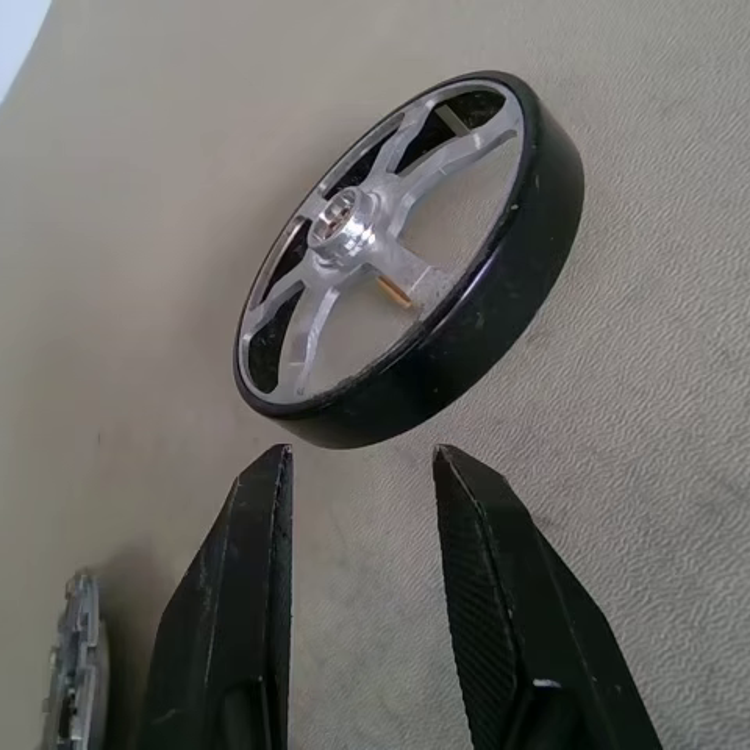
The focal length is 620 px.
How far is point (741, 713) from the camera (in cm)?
8.2
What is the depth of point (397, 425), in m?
0.12
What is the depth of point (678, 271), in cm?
10.6
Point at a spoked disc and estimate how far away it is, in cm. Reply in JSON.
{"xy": [461, 308], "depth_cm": 10.5}
